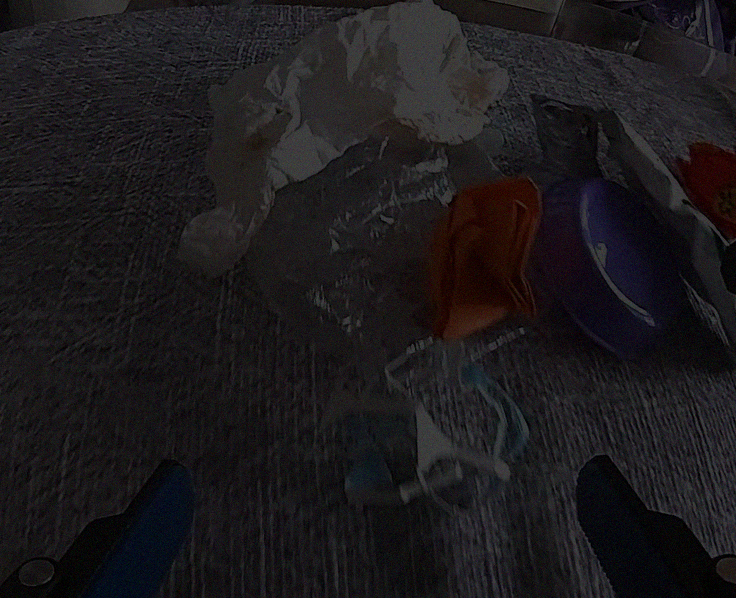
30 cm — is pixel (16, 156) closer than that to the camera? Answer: Yes
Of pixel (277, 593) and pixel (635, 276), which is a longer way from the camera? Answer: Pixel (635, 276)
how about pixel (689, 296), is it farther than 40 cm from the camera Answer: No
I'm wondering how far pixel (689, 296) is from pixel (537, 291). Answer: 8.6 cm
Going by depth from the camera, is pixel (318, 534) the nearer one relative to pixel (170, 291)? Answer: Yes
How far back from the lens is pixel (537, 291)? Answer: 18.7 cm
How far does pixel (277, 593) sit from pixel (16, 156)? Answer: 22.4 cm
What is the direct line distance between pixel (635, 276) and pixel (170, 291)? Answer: 16.5 cm
